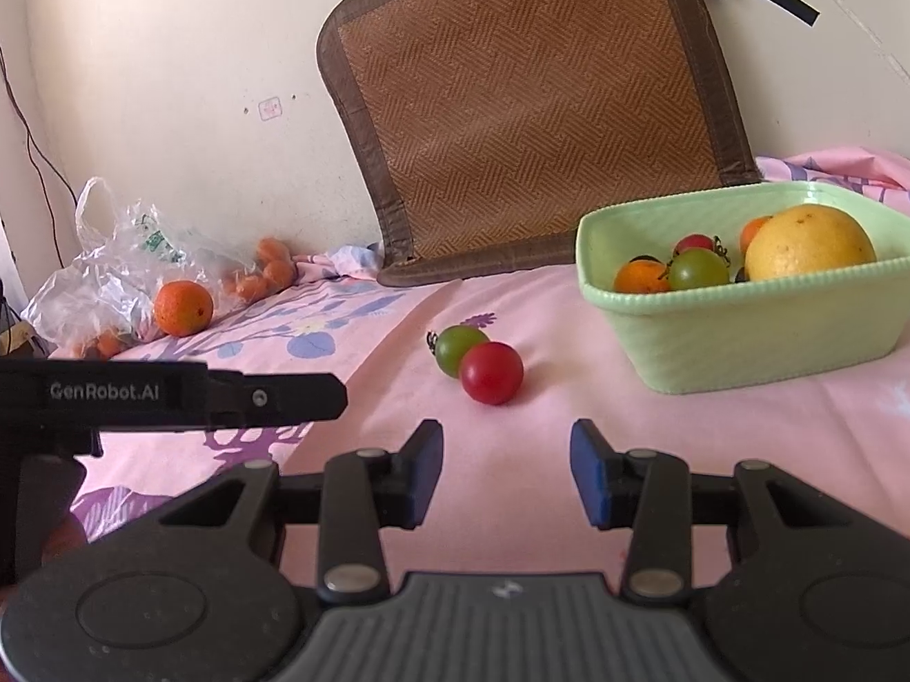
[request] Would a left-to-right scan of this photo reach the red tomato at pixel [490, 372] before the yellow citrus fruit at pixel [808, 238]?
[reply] yes
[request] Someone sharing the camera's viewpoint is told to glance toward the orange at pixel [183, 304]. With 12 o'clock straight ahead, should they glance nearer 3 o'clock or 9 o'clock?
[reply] 9 o'clock
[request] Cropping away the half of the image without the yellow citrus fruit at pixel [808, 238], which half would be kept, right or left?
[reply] right
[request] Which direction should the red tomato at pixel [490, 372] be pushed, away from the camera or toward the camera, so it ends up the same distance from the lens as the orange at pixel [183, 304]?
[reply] away from the camera
